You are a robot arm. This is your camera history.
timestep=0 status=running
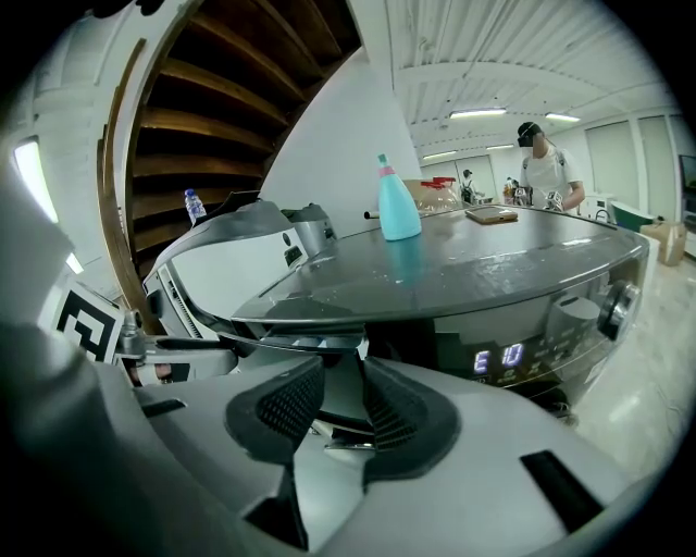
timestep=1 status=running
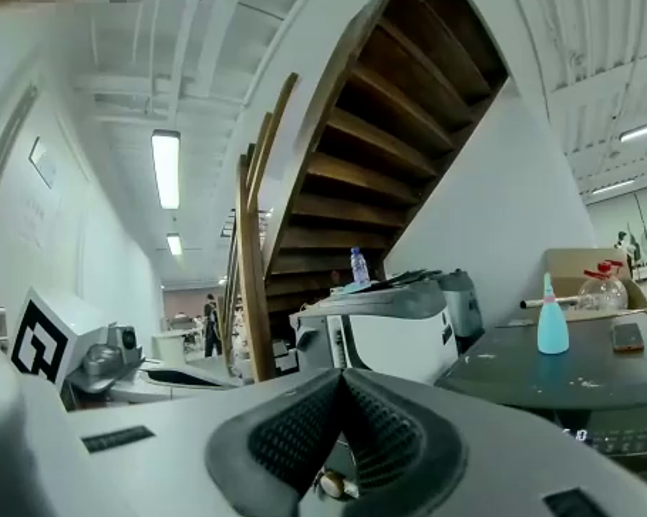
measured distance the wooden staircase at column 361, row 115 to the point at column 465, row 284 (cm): 127.4
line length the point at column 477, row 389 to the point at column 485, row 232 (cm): 150.7
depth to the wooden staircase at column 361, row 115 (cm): 114.4
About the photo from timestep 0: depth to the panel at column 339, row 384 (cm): 10.9
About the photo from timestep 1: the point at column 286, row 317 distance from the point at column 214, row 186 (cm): 183.5
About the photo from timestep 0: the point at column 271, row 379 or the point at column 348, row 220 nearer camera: point at column 271, row 379
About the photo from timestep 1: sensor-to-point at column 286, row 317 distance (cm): 200.5
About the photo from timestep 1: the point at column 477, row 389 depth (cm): 32.9
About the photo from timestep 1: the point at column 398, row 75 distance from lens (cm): 96.8
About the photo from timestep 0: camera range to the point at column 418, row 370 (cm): 8.0
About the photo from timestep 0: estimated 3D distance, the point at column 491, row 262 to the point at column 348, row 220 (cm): 147.9
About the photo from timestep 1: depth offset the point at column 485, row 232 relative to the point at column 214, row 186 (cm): -109.3
